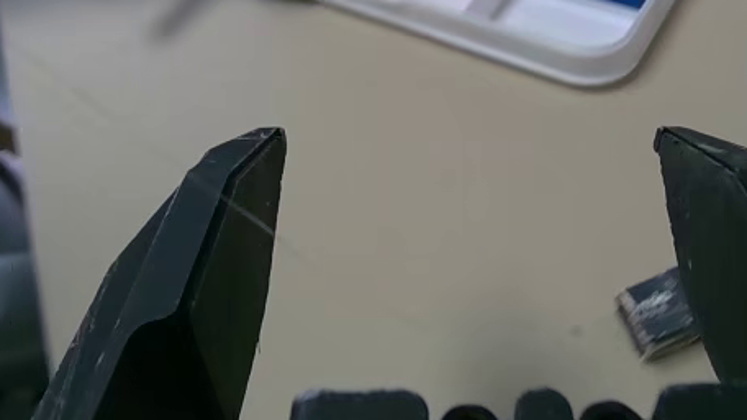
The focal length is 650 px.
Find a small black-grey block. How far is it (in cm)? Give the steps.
Location: (660, 310)
Edge pixels: (644, 281), (673, 350)
Span in the image = sqrt((673 - 644)^2 + (350 - 281)^2) = 75 px
Real span ≈ 1.9 cm
Depth = focal length * real span / span in the image = 650 * 1.9 / 75 = 16.5 cm
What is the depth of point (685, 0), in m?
0.25
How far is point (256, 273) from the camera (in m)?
0.10
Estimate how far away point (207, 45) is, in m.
0.30
